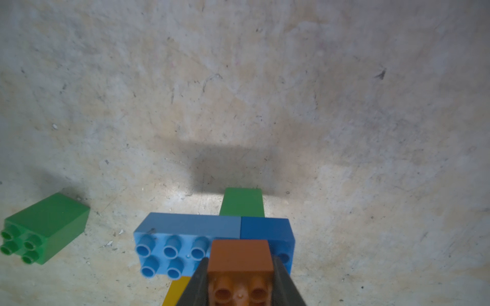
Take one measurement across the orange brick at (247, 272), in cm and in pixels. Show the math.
True size ~ 3.0 cm
Edges: (207, 272), (273, 272)
Size in pixels = 273 - 207 = 66 px
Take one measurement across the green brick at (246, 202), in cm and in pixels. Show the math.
True size ~ 3.2 cm
Edges: (222, 201), (263, 203)
Size in pixels = sqrt((263 - 222)**2 + (203 - 201)**2) = 41 px
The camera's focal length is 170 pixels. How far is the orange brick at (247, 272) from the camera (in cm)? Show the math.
Depth = focal length * true size / size in pixels = 170 * 3.0 / 66 = 7.7 cm
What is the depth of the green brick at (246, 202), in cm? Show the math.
Depth = focal length * true size / size in pixels = 170 * 3.2 / 41 = 13.3 cm
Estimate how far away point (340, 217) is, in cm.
15.9
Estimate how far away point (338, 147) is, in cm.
13.7
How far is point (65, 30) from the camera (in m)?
0.120
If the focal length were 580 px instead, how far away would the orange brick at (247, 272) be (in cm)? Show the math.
Depth = focal length * true size / size in pixels = 580 * 3.0 / 66 = 26.4 cm
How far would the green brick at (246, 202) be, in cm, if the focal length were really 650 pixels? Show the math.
Depth = focal length * true size / size in pixels = 650 * 3.2 / 41 = 50.7 cm
